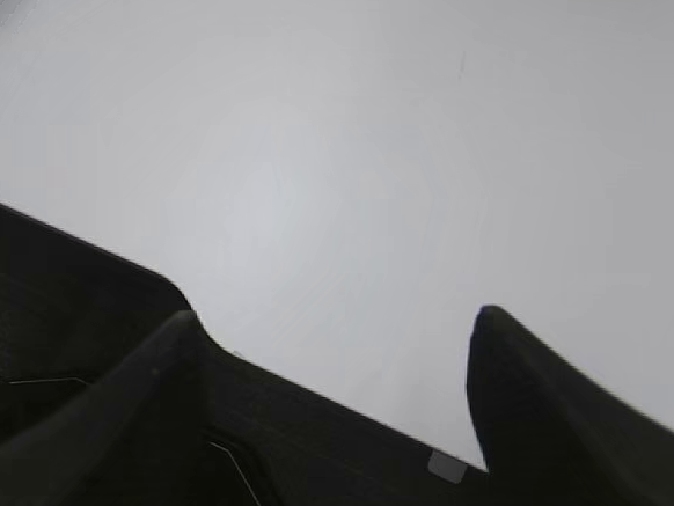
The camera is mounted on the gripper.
Find the depth of the spot at pixel (87, 364).

96.7 cm

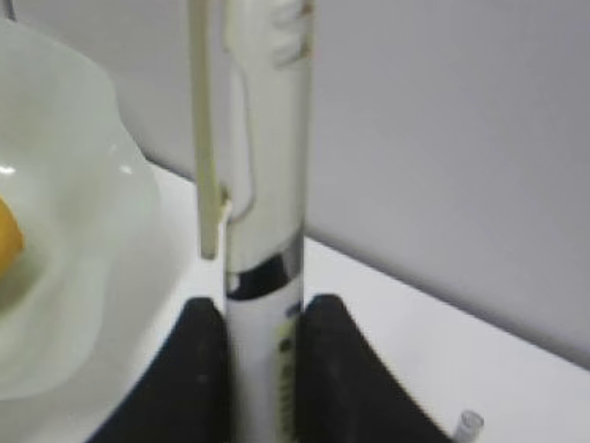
Find the depth of the spot at pixel (559, 127).

25.4 cm

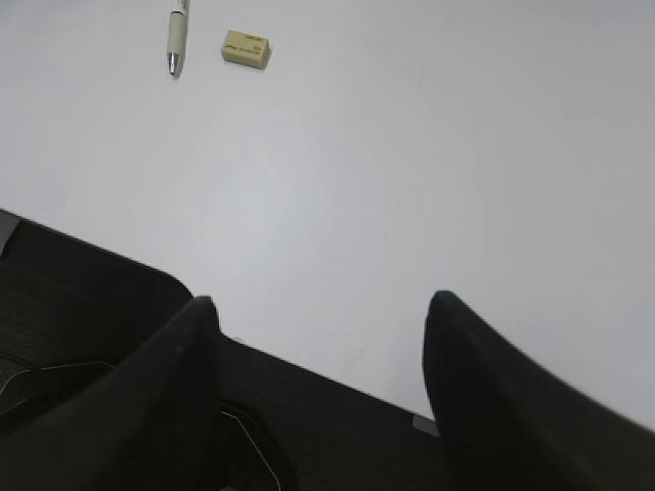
Find the depth of the spot at pixel (6, 392).

79.7 cm

